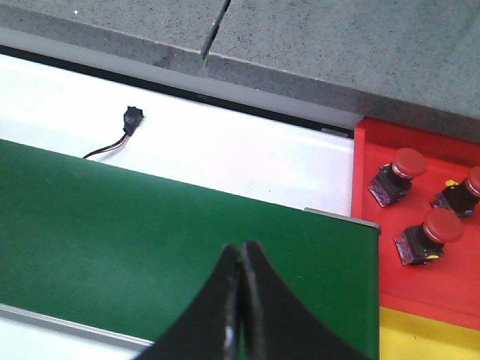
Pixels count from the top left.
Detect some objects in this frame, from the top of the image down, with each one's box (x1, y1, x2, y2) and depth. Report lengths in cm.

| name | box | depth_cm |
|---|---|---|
| black cable connector | [83, 106, 144, 159] | 48.8 |
| red tray | [352, 118, 480, 329] | 40.9 |
| green board | [0, 140, 379, 359] | 33.1 |
| yellow tray | [380, 307, 480, 360] | 37.7 |

